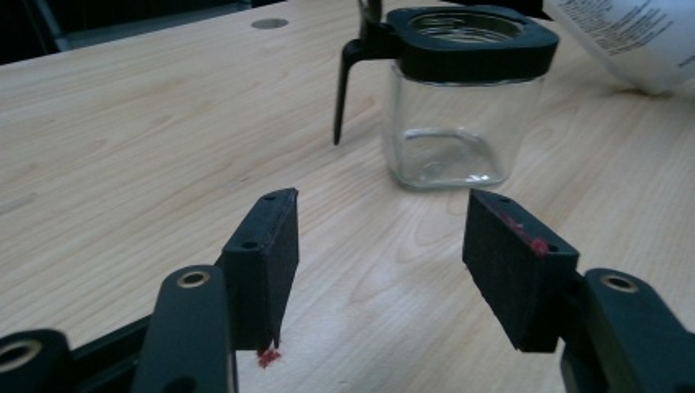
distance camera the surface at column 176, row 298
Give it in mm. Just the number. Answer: 61
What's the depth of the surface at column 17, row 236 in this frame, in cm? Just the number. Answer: 18.4
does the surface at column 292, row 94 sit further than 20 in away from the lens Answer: No.
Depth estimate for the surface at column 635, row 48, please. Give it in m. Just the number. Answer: 0.258
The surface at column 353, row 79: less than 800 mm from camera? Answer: Yes.
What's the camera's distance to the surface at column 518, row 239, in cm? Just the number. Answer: 7.5
